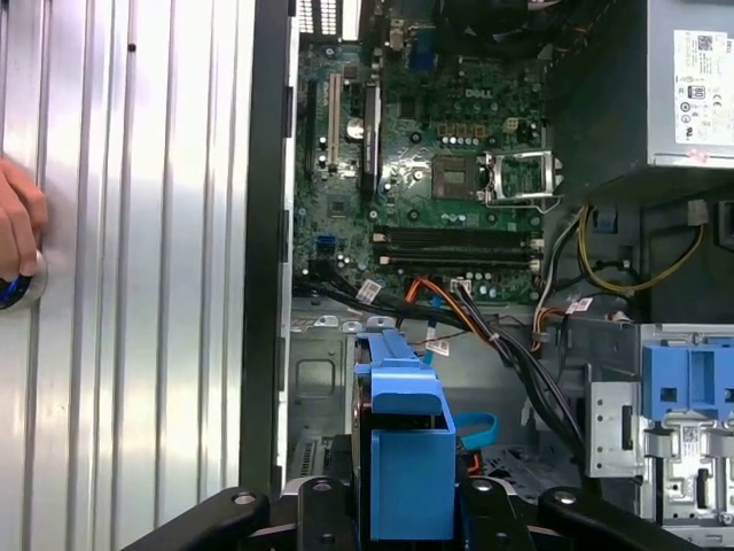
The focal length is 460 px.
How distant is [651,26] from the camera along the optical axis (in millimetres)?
303

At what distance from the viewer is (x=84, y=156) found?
435 millimetres

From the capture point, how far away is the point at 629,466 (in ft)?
0.944

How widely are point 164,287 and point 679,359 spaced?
1.378 feet

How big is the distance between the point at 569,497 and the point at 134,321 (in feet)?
1.373

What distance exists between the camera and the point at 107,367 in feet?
1.398

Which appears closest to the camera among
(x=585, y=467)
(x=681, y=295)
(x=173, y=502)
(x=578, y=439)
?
(x=585, y=467)

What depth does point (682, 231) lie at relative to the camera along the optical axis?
396mm

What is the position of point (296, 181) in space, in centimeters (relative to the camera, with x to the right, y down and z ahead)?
(-6.4, -9.4, 42.5)

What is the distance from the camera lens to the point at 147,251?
434 mm

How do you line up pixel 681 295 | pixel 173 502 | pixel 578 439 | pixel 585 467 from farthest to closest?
pixel 173 502 → pixel 681 295 → pixel 578 439 → pixel 585 467

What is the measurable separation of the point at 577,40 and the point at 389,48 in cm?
16.3

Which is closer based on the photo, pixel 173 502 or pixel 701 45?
pixel 701 45

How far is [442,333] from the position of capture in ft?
1.278

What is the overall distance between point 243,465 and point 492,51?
37.3cm

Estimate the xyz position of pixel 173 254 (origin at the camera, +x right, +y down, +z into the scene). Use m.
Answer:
(-0.184, -0.027, 0.435)

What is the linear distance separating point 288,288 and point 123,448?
28.1cm

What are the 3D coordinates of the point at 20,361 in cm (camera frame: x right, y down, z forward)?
(-32.3, 7.3, 42.0)

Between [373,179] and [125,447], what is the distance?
33.8 cm

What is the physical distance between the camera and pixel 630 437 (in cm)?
28.8

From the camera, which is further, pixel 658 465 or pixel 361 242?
pixel 361 242

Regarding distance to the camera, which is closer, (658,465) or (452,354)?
(658,465)

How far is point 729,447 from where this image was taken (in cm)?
28.8
